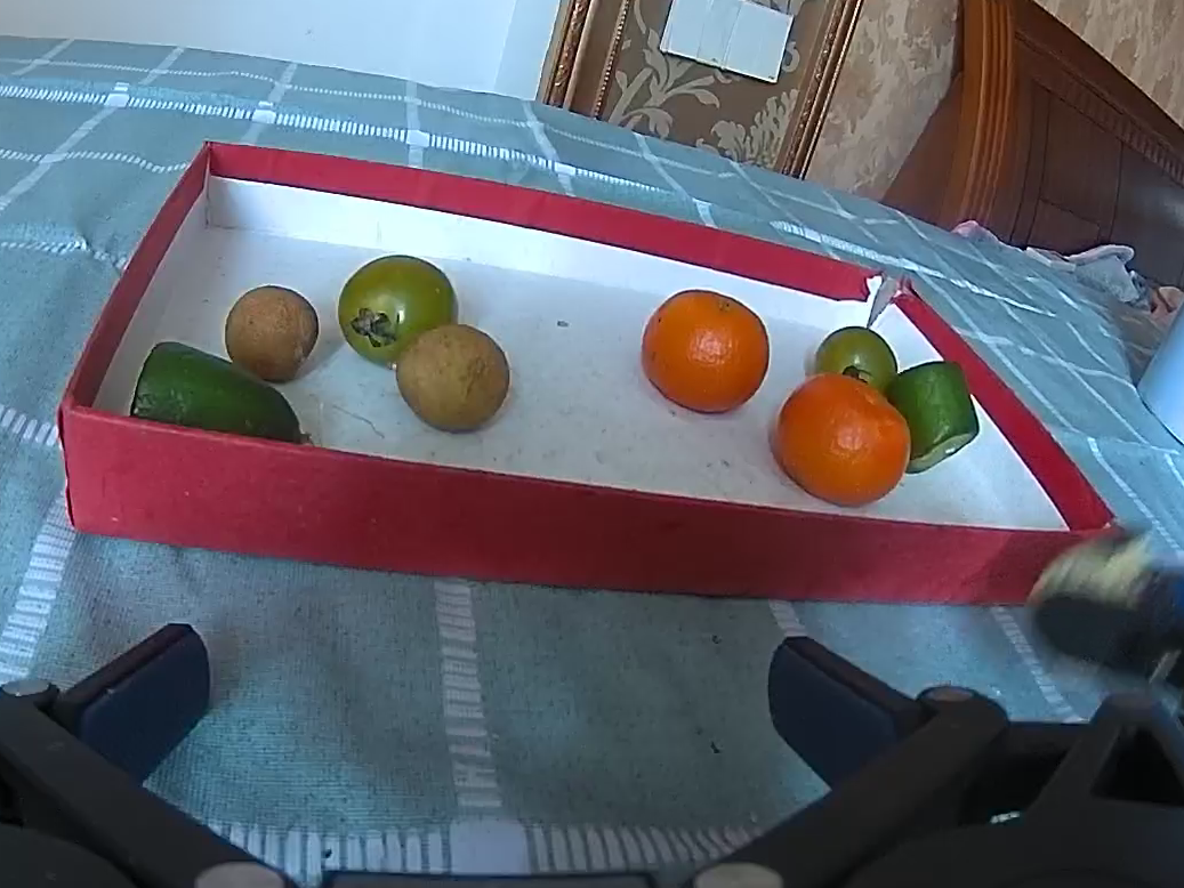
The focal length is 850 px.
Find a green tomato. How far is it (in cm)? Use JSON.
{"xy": [395, 297], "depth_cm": 23.5}
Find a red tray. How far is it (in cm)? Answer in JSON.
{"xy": [484, 502], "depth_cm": 17.3}
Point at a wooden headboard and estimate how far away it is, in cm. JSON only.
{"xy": [1041, 147], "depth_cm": 108.5}
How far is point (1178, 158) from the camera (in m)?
1.38
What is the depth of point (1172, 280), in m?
1.54
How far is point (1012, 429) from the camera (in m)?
0.29
